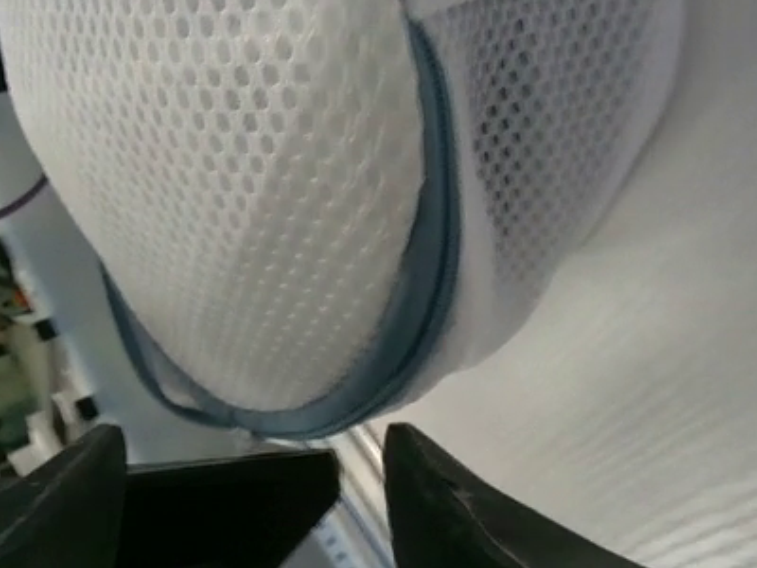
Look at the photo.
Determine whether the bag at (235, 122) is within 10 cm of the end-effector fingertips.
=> yes
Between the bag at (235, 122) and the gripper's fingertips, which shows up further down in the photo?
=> the gripper's fingertips
